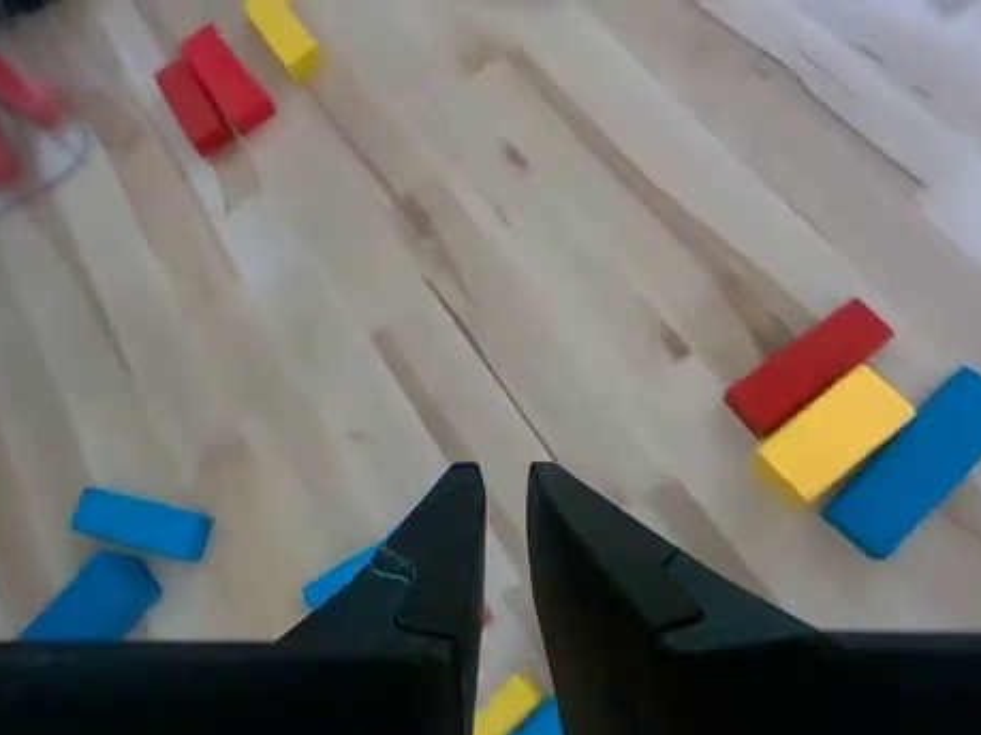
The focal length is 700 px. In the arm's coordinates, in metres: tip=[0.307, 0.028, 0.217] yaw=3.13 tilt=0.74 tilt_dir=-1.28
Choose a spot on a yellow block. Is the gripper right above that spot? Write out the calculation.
Yellow block: at (855, 415)
Spot straight below the gripper: (608, 580)
Error right in the image ≈ 0.108 m
Error up in the image ≈ 0.063 m
Image right, in the arm's axes = (cos(yaw), sin(yaw)) = (cos(3.13), sin(3.13)) = (-1.000, 0.012)
Image up, in the arm's axes = (-sin(yaw), cos(yaw)) = (-0.012, -1.000)
Move = error right × image right + error up × image up = 0.108 × (-1.000, 0.012) + 0.063 × (-0.012, -1.000) = (-0.109, -0.062) m
Target = tip + move = (0.307, 0.028) + (-0.109, -0.062) = (0.198, -0.034) m
Length of the move = √((-0.109)² + (-0.062)²) = 0.125 m
Lined up (within 0.02 m)? 0.125 ≥ 0.02, so no
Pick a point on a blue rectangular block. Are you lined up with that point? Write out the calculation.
Blue rectangular block: at (152, 526)
Spot straight below the gripper: (608, 580)
Error right in the image ≈ -0.229 m
Error up in the image ≈ 0.028 m
Image right, in the arm's axes = (cos(yaw), sin(yaw)) = (cos(3.13), sin(3.13)) = (-1.000, 0.012)
Image up, in the arm's axes = (-sin(yaw), cos(yaw)) = (-0.012, -1.000)
Move = error right × image right + error up × image up = -0.229 × (-1.000, 0.012) + 0.028 × (-0.012, -1.000) = (0.229, -0.031) m
Target = tip + move = (0.307, 0.028) + (0.229, -0.031) = (0.536, -0.003) m
Length of the move = √(0.229² + (-0.031)²) = 0.231 m
Lined up (within 0.02 m)? 0.231 ≥ 0.02, so no
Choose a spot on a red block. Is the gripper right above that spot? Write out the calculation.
Red block: at (847, 338)
Spot straight below the gripper: (608, 580)
Error right in the image ≈ 0.116 m
Error up in the image ≈ 0.104 m
Image right, in the arm's axes = (cos(yaw), sin(yaw)) = (cos(3.13), sin(3.13)) = (-1.000, 0.012)
Image up, in the arm's axes = (-sin(yaw), cos(yaw)) = (-0.012, -1.000)
Move = error right × image right + error up × image up = 0.116 × (-1.000, 0.012) + 0.104 × (-0.012, -1.000) = (-0.117, -0.103) m
Target = tip + move = (0.307, 0.028) + (-0.117, -0.103) = (0.190, -0.075) m
Length of the move = √((-0.117)² + (-0.103)²) = 0.156 m
Lined up (within 0.02 m)? 0.156 ≥ 0.02, so no
